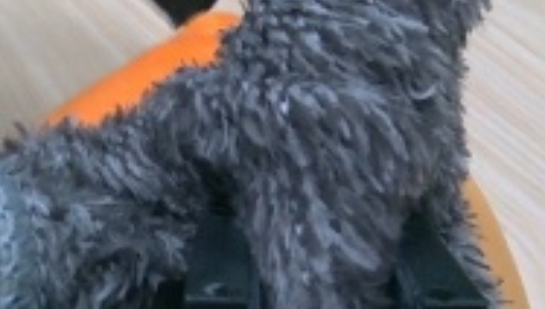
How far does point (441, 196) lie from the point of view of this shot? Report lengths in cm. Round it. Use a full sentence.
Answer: Point (441, 196) appears at a camera distance of 9 cm.
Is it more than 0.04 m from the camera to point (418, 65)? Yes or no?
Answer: yes
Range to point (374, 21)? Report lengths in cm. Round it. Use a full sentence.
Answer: The camera is separated from point (374, 21) by 9 cm.
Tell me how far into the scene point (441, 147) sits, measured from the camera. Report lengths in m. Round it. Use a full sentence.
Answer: The distance between the lens and point (441, 147) is 0.09 m.
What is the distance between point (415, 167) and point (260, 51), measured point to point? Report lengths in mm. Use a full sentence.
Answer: Measured point to point, point (415, 167) and point (260, 51) are 27 mm apart.
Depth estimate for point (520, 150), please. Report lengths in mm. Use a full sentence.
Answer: The camera is separated from point (520, 150) by 285 mm.
